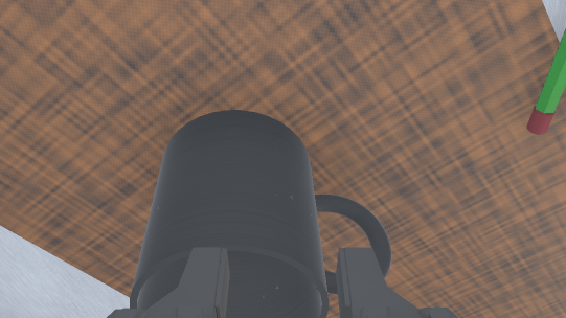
The gap between the jaw tips and the pencil located at 562,65 is about 7 in.
To bring the tool in line with the mug located at 247,208, nudge it left.
Seen from the camera, the spot at pixel 477,295 lies at a depth of 14 in.
The arm's lateral step to align the jaws with the spot at pixel 477,295 is 6 in right.
Along where the gripper points, the separation between its tips and the mug located at 247,208 is 2 in.
The side of the gripper that the spot at pixel 213,65 is on is the left.
